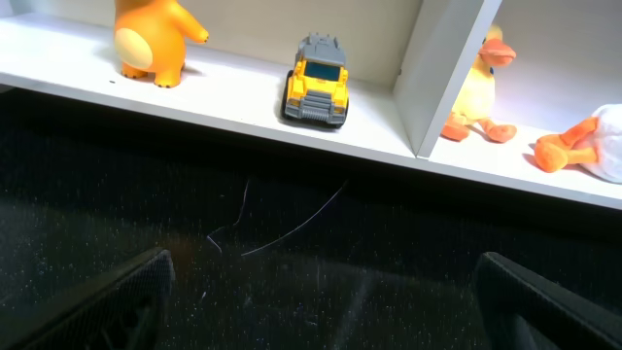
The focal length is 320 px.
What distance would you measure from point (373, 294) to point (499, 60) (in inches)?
10.76

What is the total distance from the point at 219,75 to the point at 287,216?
0.614 feet

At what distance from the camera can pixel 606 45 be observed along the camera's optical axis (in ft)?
1.228

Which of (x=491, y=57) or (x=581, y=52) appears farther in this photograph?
(x=581, y=52)

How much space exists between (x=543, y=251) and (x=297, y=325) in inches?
12.77

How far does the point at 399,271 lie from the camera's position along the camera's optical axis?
1.005ft

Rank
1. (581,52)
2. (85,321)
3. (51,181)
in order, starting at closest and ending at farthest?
1. (85,321)
2. (51,181)
3. (581,52)

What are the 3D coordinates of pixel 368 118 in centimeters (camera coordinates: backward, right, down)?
(-35.5, 7.3, -6.5)

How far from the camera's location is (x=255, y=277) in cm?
27.1

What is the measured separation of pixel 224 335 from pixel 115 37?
280 mm

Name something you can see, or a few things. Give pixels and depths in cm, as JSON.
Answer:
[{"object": "white shelf", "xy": [195, 108], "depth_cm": 30.1}, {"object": "yellow truck", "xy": [318, 82], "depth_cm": 29.1}]

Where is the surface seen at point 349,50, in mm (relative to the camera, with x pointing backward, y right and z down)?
(-427, 62, -171)

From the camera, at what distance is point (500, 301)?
0.262ft

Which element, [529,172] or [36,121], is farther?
[36,121]

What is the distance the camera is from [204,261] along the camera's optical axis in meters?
0.275

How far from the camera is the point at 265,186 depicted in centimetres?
37.5

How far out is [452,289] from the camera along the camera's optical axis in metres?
0.301

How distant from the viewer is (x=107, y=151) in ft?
1.221
